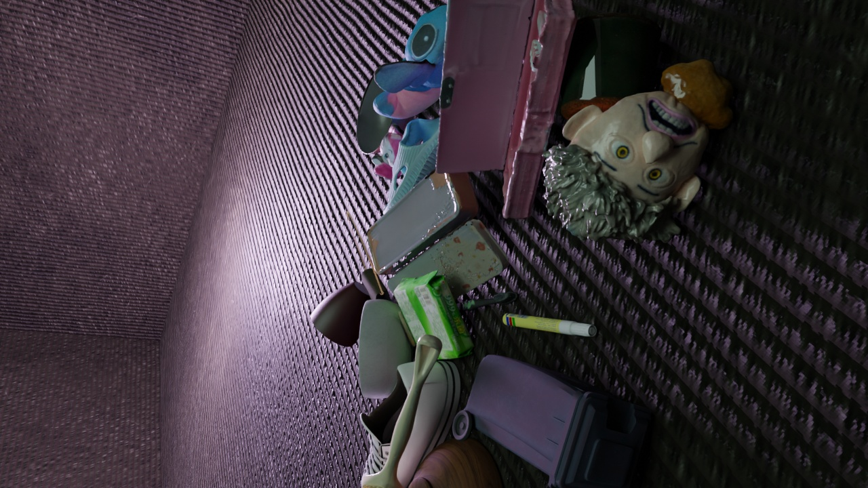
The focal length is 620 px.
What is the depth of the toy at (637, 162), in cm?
51.2
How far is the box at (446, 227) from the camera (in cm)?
80.3
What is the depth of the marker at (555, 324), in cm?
64.4
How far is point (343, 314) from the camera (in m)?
0.993
